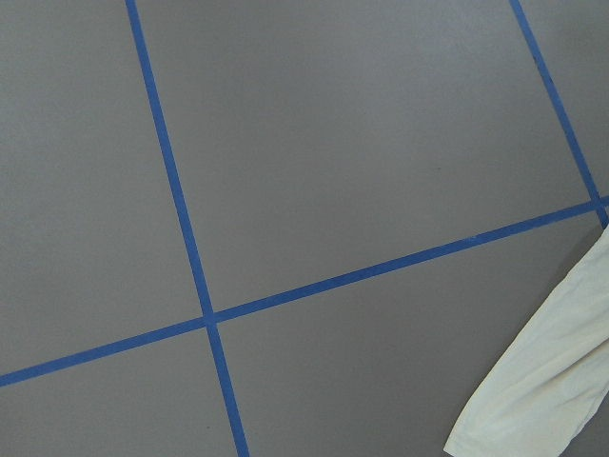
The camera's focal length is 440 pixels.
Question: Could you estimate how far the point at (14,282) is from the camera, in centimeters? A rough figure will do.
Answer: 42 cm.

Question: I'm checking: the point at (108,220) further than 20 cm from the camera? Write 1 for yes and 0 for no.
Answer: 1

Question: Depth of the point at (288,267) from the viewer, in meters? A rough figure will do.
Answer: 0.42 m.

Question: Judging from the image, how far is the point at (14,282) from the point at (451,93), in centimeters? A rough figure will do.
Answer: 47 cm.

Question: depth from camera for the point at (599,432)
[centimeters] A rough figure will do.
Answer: 40 cm.

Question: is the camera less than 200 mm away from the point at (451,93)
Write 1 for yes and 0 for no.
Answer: 0

